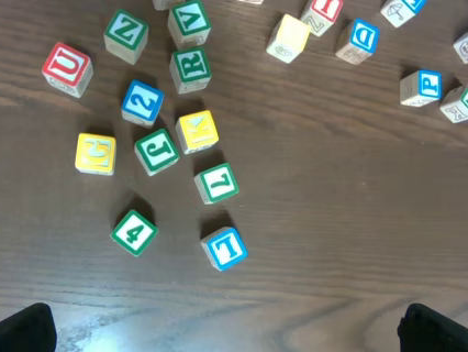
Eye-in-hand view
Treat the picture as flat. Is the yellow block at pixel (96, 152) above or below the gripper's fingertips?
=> The yellow block at pixel (96, 152) appears above the gripper's fingertips in the picture.
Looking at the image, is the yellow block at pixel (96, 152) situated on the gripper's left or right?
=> Hmm, left.
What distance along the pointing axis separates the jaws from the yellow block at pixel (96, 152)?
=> It's 21.7 centimetres.
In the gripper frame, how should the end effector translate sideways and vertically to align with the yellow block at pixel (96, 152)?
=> The gripper should go 10.9 centimetres to the left and 2.5 centimetres down.
